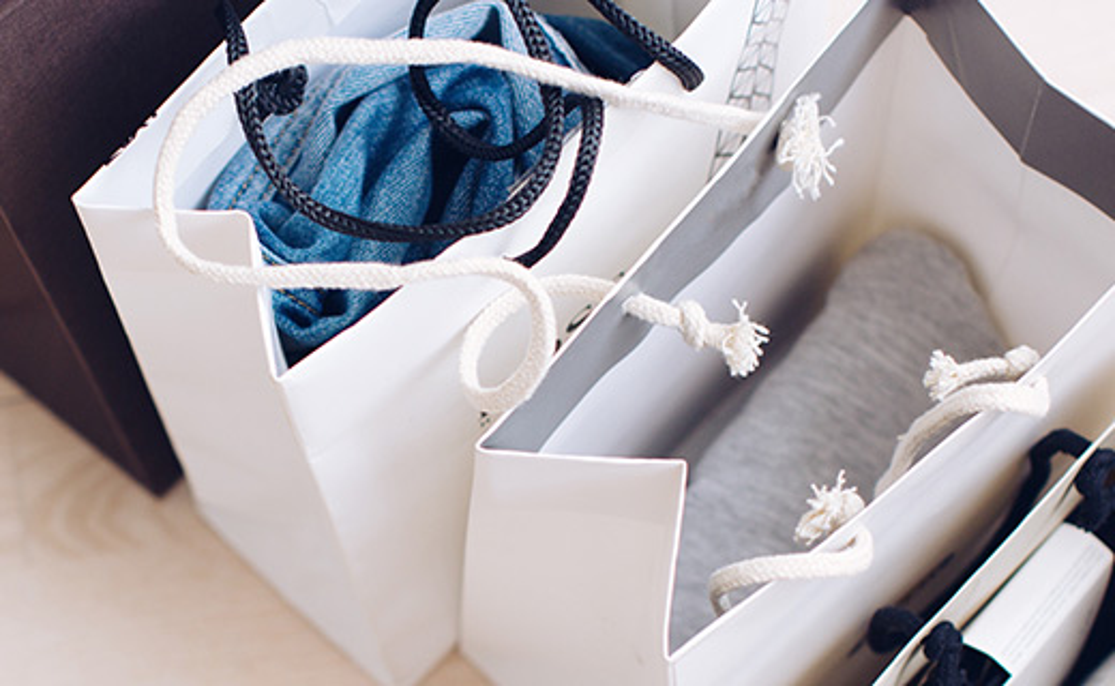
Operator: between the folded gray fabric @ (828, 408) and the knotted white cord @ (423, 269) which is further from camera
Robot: folded gray fabric
